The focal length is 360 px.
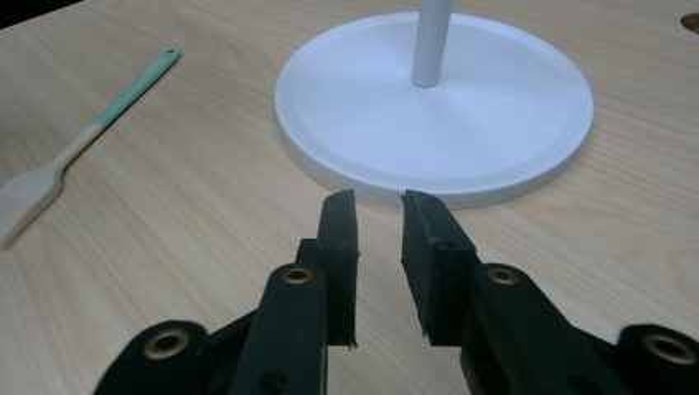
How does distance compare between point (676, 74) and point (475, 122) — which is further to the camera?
point (676, 74)

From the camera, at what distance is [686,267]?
0.531 ft

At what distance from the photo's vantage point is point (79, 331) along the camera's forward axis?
0.159m

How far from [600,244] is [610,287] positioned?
0.074 feet

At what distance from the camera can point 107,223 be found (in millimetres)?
198

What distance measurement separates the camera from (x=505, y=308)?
0.062 m

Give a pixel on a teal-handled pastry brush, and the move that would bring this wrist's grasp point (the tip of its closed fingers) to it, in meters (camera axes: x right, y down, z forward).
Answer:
(66, 157), offset (-0.190, -0.032, 0.116)

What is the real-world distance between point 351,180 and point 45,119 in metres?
0.242

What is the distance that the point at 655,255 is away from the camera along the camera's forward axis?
0.546 feet

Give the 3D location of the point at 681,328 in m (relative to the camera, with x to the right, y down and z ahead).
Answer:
(0.136, 0.054, 0.146)

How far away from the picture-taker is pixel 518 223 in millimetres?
182

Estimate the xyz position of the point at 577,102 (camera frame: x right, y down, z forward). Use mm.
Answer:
(142, -59, 221)

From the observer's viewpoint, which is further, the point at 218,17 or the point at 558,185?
the point at 218,17

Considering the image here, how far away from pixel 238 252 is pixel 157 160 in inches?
3.80

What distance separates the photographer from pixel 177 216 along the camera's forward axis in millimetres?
198

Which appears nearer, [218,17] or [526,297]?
[526,297]

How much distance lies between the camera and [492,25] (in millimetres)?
290

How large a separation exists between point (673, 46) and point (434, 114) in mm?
215
